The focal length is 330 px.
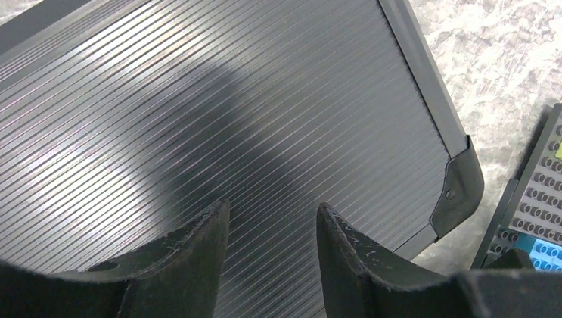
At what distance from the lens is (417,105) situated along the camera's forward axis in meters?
0.165

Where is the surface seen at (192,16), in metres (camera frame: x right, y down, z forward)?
(-0.035, -0.057, 0.132)

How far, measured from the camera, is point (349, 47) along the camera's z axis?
0.494 feet

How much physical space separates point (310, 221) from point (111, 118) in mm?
100

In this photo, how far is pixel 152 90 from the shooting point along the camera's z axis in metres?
0.132

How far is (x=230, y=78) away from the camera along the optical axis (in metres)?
0.140

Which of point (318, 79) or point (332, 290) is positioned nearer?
point (332, 290)

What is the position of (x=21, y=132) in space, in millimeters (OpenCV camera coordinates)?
(-98, -10, 123)

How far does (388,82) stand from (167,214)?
0.120 metres

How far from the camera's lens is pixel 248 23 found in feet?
0.451

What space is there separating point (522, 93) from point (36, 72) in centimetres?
37.4

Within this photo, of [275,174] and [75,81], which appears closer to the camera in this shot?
[75,81]

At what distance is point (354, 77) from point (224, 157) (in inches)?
2.80

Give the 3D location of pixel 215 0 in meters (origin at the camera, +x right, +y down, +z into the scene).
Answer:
(-0.027, -0.064, 0.133)

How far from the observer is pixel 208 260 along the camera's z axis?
4.40 inches

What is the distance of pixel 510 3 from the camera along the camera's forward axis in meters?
0.287

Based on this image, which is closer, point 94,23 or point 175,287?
point 175,287

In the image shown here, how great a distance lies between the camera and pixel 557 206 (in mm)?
324

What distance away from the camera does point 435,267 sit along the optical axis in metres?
0.322

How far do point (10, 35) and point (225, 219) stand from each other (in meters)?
0.103

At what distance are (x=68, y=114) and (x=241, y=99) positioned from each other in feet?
0.221

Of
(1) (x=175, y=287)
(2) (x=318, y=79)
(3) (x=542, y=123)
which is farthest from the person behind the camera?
(3) (x=542, y=123)

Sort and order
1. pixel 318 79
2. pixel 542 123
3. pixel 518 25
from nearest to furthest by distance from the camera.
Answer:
pixel 318 79 → pixel 518 25 → pixel 542 123
